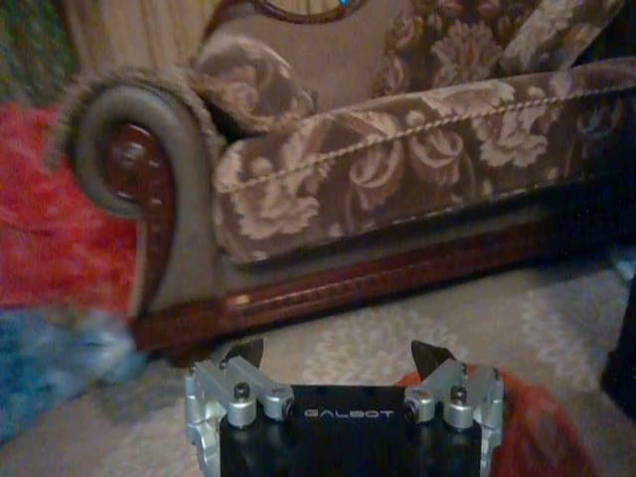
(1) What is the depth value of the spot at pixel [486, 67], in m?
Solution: It's about 1.43 m away.
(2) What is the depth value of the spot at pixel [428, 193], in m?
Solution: It's about 0.81 m away.
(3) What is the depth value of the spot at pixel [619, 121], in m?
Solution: It's about 0.86 m away.
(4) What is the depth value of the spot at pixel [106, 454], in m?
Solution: It's about 0.75 m away.
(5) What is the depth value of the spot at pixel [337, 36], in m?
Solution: It's about 1.60 m away.
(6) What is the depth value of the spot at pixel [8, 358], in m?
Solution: It's about 0.84 m away.
